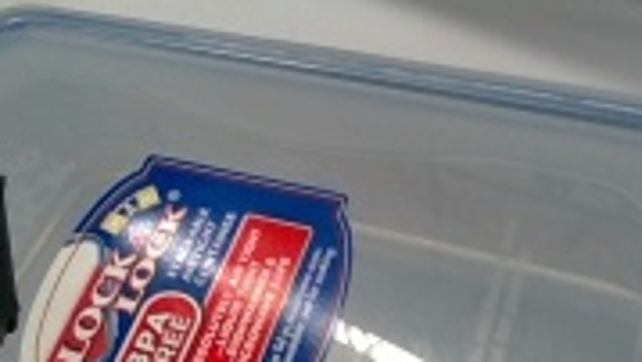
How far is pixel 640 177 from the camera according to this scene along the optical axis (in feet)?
0.703

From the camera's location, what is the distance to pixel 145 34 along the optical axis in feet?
0.921

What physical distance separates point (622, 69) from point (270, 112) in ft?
0.359

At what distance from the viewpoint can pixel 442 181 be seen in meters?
0.224

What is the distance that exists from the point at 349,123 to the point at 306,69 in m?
0.028

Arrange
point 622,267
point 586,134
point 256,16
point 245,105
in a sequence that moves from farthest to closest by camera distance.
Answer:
point 256,16
point 245,105
point 586,134
point 622,267

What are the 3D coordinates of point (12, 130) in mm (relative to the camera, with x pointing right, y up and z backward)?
(-105, 17, -265)

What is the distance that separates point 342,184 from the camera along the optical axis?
0.753 ft

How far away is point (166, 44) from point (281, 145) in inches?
2.61

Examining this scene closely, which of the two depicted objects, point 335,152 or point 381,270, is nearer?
point 381,270

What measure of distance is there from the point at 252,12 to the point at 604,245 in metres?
0.145

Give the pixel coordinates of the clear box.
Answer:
(317, 349)

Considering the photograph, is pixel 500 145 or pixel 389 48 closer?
pixel 500 145

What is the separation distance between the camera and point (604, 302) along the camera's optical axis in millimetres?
196

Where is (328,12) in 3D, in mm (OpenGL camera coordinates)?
(3, 60, -272)

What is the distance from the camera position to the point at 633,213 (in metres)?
0.208

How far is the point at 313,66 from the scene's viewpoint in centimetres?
25.8

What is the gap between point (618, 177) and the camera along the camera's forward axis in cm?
21.5
